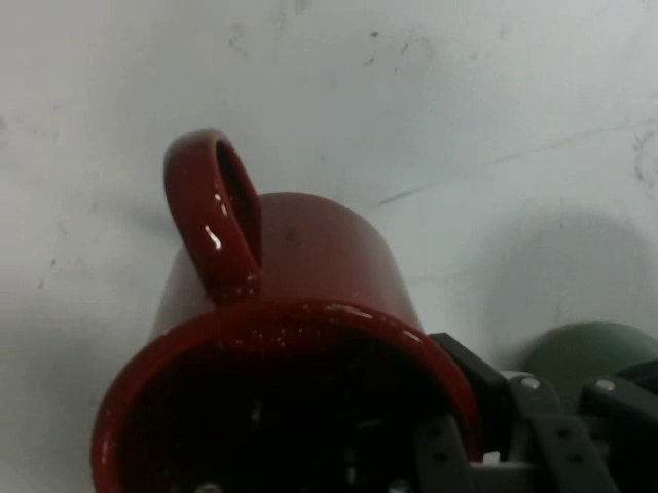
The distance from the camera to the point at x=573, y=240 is 29.4 centimeters.
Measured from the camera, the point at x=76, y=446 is 32.3 centimeters away.
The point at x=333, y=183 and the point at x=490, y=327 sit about 10.4 centimeters from each other.
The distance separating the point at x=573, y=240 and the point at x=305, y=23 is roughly 16.0 centimeters.
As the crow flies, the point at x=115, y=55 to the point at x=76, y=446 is 19.7 centimeters.
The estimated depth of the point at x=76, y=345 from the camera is 31.4 centimeters.
